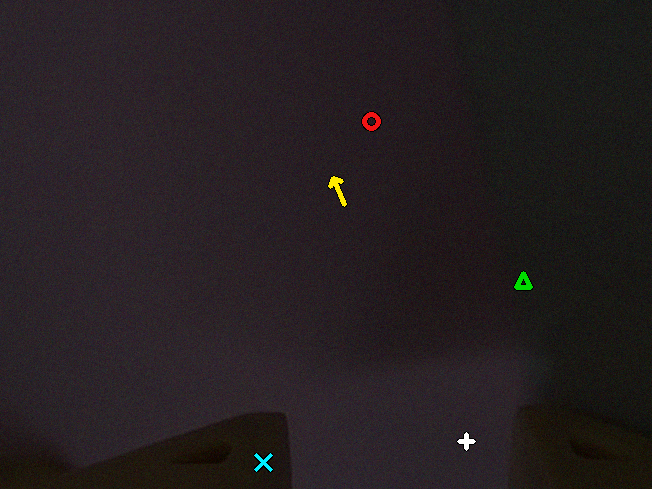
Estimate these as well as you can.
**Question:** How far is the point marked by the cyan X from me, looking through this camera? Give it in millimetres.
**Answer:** Around 82 mm.

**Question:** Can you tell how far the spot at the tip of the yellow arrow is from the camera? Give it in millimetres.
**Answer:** Around 90 mm.

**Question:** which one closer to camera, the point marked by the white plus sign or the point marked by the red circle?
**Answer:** The point marked by the red circle, I think.

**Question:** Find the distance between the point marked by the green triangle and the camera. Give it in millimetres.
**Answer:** Roughly 87 mm.

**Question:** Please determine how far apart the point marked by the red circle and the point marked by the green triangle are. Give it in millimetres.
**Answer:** Somewhere around 23 mm.

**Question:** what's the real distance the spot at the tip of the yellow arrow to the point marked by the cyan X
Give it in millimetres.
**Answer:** Roughly 29 mm.

